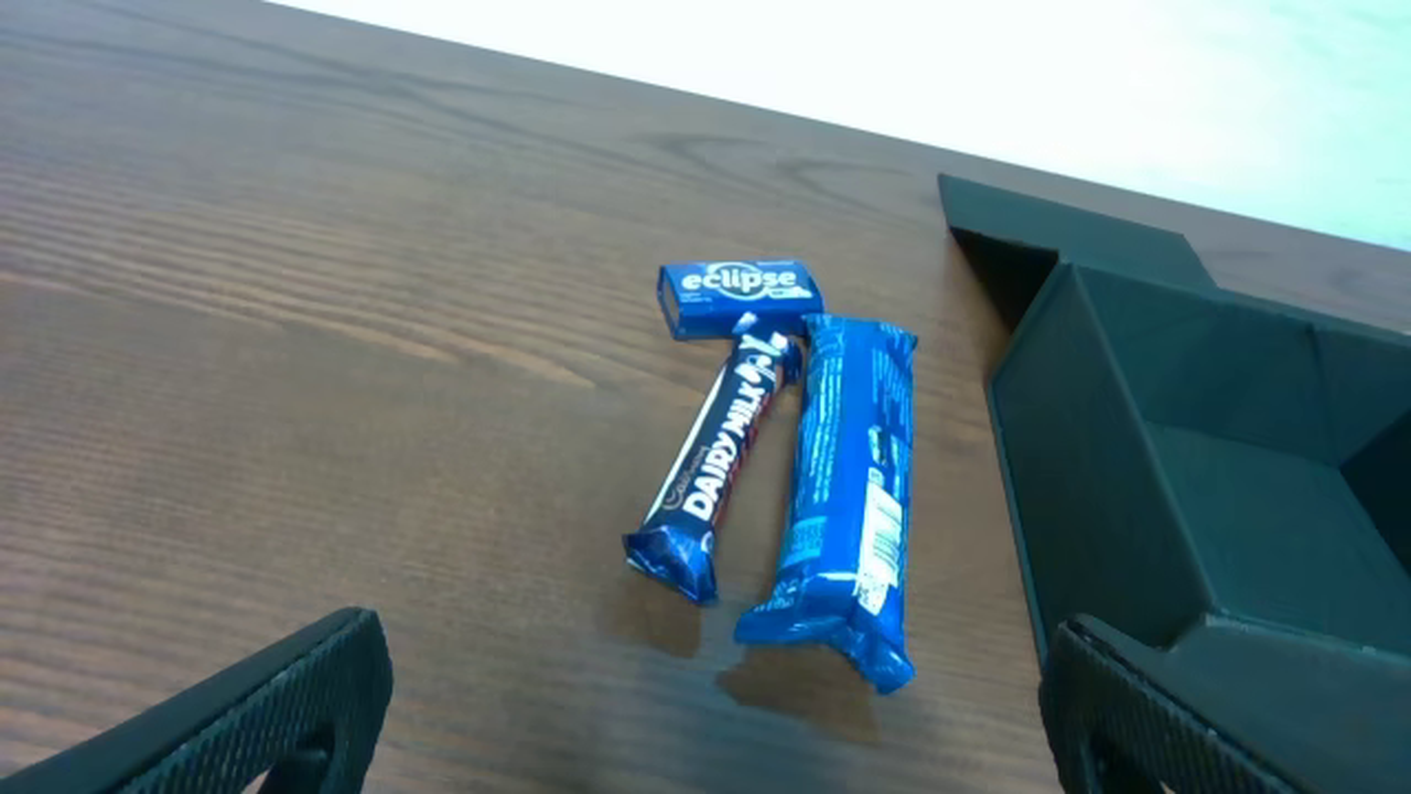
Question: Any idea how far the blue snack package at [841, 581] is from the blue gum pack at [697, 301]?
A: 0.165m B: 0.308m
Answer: A

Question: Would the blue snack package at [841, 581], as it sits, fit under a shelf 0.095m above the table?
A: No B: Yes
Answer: B

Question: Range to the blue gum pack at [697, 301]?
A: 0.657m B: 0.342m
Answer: B

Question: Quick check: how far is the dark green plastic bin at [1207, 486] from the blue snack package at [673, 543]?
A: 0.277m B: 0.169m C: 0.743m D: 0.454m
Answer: A

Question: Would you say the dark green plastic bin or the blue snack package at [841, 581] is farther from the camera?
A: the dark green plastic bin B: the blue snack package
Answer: A

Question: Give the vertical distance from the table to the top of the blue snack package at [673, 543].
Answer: 0.030m

